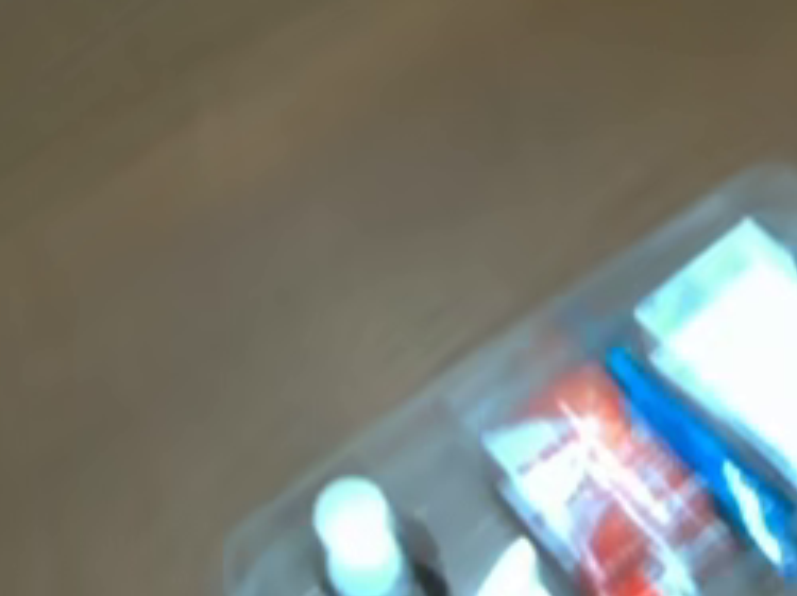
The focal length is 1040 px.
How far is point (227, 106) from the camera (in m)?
0.678
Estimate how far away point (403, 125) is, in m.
0.651
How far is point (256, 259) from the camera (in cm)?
61.0
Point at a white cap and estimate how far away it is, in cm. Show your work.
Pixel: (352, 511)
Endpoints: (325, 557), (397, 533)
Apparent span = √((397 - 325)² + (557 - 533)²) = 76 px
Real span ≈ 2.9 cm
Depth = focal length × real span / apparent span = 1040 × 2.9 / 76 = 39.7 cm
